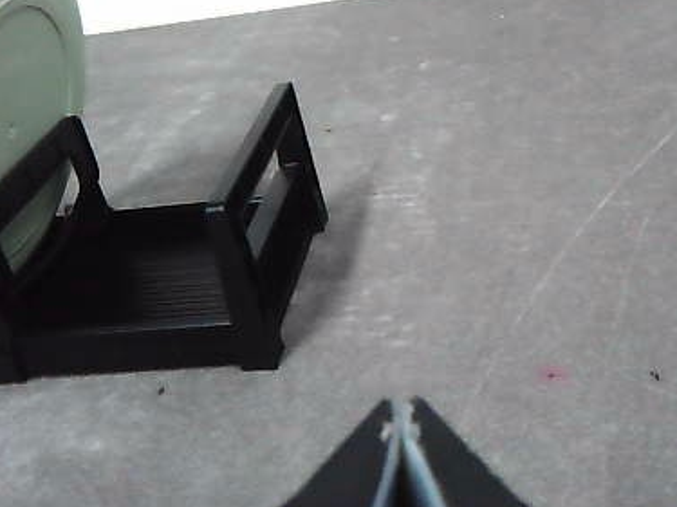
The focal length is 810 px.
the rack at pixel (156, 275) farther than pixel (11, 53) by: 68 millimetres.
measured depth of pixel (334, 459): 105 millimetres.
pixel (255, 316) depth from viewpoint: 327 millimetres.
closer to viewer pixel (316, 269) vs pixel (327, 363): Pixel (327, 363).
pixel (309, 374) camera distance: 331 millimetres.
